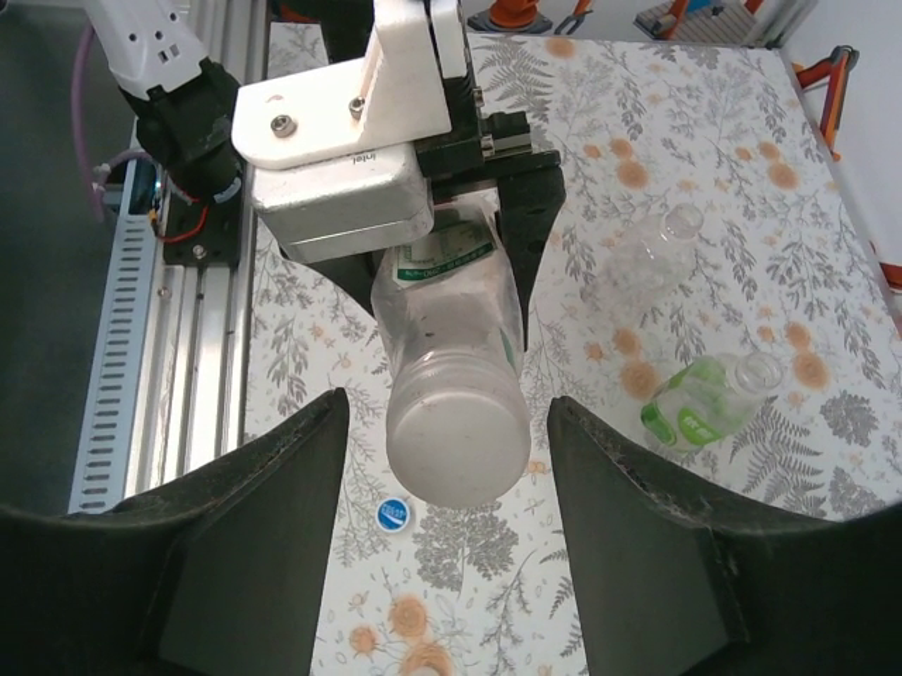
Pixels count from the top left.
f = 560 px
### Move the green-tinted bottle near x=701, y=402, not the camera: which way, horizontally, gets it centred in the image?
left

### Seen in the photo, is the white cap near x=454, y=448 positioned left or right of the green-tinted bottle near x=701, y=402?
left

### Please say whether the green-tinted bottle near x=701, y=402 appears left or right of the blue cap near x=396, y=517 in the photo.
right

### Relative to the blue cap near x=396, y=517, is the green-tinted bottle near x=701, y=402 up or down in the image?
up

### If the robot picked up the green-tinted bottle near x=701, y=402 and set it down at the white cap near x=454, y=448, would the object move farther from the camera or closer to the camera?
closer

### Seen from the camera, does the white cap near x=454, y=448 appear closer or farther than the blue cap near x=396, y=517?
closer

